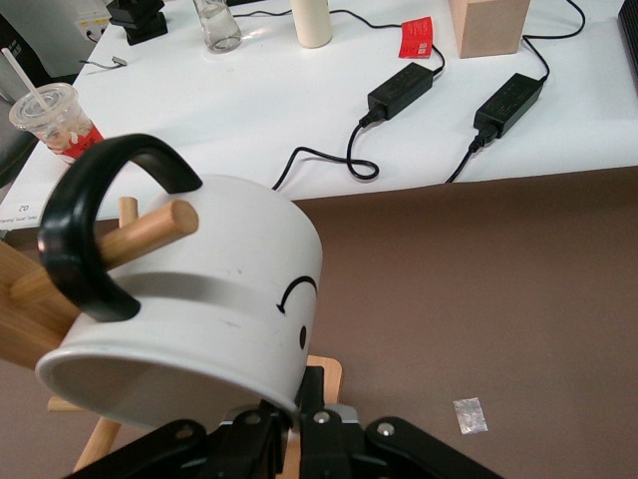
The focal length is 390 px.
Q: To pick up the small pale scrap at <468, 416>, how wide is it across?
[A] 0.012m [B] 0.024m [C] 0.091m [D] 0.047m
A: [B] 0.024m
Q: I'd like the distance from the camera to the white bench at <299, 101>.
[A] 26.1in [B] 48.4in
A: [A] 26.1in
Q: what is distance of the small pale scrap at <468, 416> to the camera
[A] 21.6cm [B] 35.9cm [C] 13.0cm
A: [B] 35.9cm
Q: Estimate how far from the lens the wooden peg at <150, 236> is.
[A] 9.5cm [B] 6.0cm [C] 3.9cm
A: [A] 9.5cm
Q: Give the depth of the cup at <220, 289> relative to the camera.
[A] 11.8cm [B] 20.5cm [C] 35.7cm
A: [A] 11.8cm
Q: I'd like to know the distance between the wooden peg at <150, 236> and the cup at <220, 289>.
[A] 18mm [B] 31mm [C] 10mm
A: [B] 31mm
